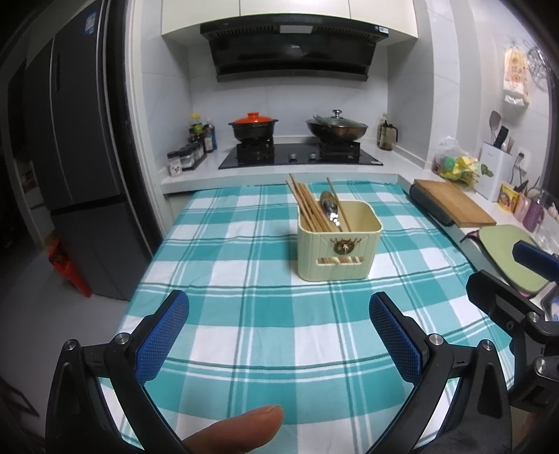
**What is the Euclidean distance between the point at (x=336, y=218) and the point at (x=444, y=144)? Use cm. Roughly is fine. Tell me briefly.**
My estimate is 85 cm.

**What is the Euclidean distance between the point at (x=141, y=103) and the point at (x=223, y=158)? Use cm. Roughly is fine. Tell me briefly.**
My estimate is 52 cm.

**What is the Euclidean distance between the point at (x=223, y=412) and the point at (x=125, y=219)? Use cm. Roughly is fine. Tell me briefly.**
My estimate is 93 cm.

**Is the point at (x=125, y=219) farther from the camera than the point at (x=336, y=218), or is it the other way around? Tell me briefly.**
The point at (x=125, y=219) is the farther one.

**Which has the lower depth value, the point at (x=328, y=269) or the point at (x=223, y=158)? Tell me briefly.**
The point at (x=328, y=269), I think.

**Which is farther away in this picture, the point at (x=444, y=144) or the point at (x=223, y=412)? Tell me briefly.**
The more distant is the point at (x=444, y=144).

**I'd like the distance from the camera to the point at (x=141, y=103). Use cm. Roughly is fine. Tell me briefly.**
It's about 59 cm away.

